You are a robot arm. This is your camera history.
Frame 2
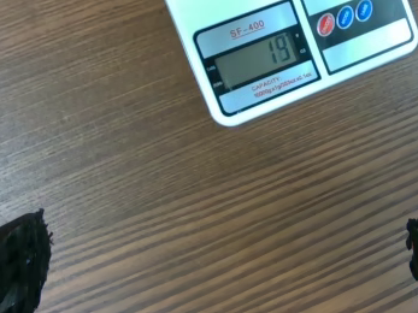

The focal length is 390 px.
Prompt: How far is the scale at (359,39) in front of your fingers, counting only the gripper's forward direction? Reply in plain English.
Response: Roughly 0.176 m.

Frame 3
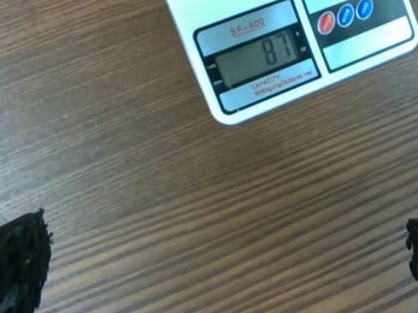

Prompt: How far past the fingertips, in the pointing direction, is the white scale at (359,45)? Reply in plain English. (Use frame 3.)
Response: 0.174 m ahead.

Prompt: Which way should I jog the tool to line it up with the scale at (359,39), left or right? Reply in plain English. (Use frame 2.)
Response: I'd say right.

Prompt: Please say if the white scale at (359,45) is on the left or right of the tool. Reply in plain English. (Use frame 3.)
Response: right

